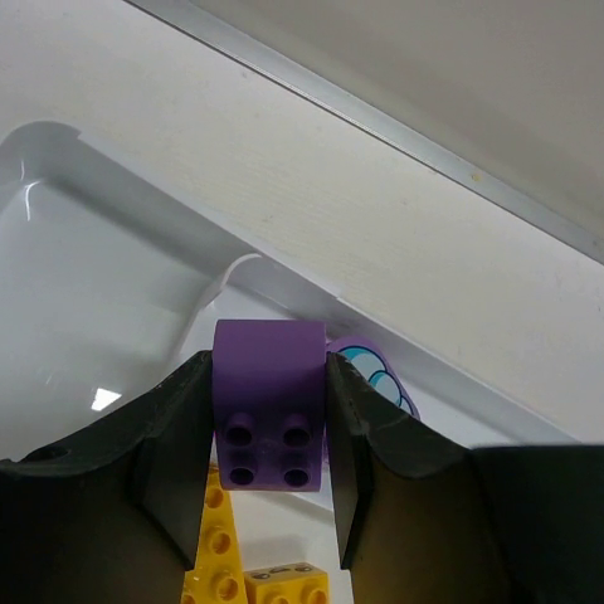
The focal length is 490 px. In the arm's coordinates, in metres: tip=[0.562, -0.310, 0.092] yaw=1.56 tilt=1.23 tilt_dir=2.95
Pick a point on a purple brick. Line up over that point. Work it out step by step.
Purple brick: at (269, 403)
Spot straight below the gripper: (277, 362)
Gap right in the image ≈ -0.006 m
Gap up in the image ≈ -0.013 m
Image right, in the arm's axes = (cos(yaw), sin(yaw)) = (cos(1.56), sin(1.56)) = (0.011, 1.000)
Image up, in the arm's axes = (-sin(yaw), cos(yaw)) = (-1.000, 0.011)
Move = gap right × image right + gap up × image up = -0.006 × (0.011, 1.000) + (-0.013) × (-1.000, 0.011) = (0.013, -0.006) m
Goal = tip + move = (0.562, -0.310) + (0.013, -0.006) = (0.575, -0.316) m
Distance to move = √(0.013² + (-0.006)²) = 0.014 m
Lined up to begin with (within 0.02 m)? 0.014 < 0.02, so yes
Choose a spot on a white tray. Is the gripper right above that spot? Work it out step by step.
White tray: at (43, 253)
Spot straight below the gripper: (277, 362)
Gap right in the image ≈ -0.071 m
Gap up in the image ≈ 0.050 m
Image right, in the arm's axes = (cos(yaw), sin(yaw)) = (cos(1.56), sin(1.56)) = (0.011, 1.000)
Image up, in the arm's axes = (-sin(yaw), cos(yaw)) = (-1.000, 0.011)
Move = gap right × image right + gap up × image up = -0.071 × (0.011, 1.000) + 0.050 × (-1.000, 0.011) = (-0.051, -0.070) m
Goal = tip + move = (0.562, -0.310) + (-0.051, -0.070) = (0.511, -0.380) m
Distance to move = √((-0.051)² + (-0.070)²) = 0.087 m
Lined up (within 0.02 m)? 0.087 ≥ 0.02, so no
